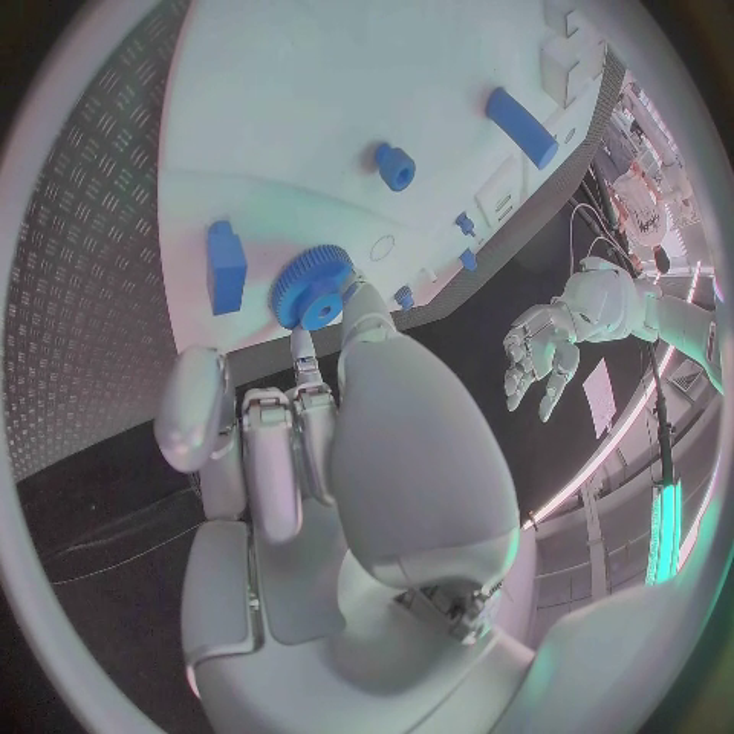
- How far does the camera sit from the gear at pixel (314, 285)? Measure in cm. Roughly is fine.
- 11cm
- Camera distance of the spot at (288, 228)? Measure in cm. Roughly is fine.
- 9cm
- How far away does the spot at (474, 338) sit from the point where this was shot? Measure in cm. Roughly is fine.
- 89cm
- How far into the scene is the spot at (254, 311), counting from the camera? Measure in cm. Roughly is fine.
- 12cm
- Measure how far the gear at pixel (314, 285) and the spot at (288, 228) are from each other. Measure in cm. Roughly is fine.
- 3cm
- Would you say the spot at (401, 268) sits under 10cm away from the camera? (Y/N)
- N
